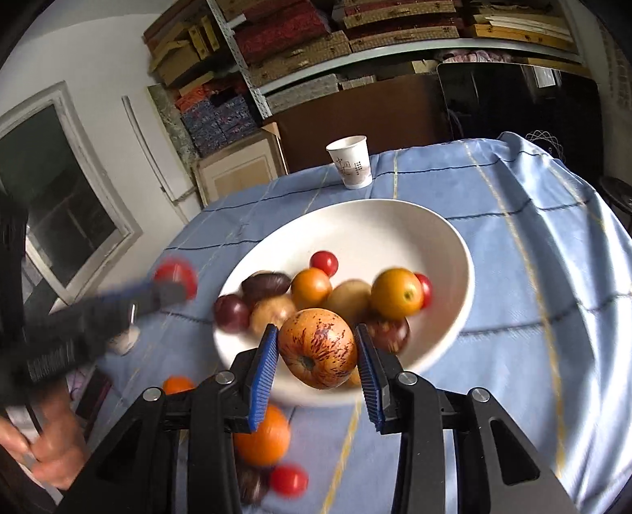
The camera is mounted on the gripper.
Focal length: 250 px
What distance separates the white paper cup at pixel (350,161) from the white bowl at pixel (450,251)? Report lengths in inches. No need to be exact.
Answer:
Roughly 10 inches.
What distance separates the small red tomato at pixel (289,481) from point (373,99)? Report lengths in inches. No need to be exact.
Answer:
Roughly 51 inches.
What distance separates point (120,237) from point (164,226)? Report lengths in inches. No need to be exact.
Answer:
Roughly 12 inches.
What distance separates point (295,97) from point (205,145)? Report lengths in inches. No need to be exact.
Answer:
Roughly 29 inches.
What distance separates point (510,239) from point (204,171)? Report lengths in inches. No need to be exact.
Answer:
Roughly 64 inches.
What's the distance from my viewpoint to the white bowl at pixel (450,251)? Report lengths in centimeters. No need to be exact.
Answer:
Roughly 21 centimeters.
